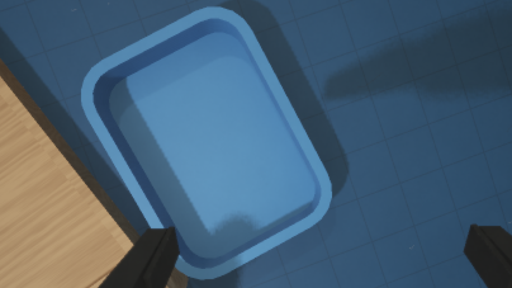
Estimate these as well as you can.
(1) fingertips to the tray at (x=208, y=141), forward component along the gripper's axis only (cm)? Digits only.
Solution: 13.4
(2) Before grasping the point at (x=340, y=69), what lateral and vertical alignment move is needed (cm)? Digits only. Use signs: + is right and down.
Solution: [2.7, -2.9]
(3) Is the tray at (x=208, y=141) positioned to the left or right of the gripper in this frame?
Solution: left
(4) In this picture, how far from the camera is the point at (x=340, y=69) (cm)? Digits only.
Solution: 25.8
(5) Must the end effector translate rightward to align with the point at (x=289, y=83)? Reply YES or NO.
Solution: NO
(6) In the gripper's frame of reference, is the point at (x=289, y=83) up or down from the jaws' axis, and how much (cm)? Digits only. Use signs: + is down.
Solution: -2.0
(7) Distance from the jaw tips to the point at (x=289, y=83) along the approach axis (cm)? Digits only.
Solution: 16.0
